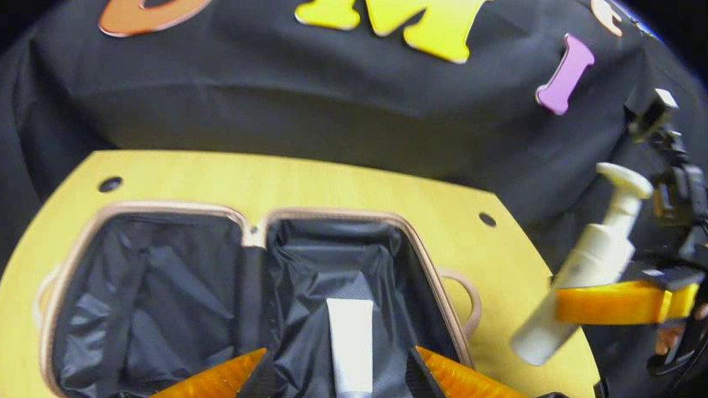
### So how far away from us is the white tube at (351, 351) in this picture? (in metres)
0.241 m.

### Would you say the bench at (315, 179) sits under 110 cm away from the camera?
Yes.

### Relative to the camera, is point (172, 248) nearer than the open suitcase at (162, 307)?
No.

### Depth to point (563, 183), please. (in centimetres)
72.4 cm.

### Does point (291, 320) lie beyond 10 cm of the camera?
Yes.

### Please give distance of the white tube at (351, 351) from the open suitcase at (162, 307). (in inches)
7.9 in.

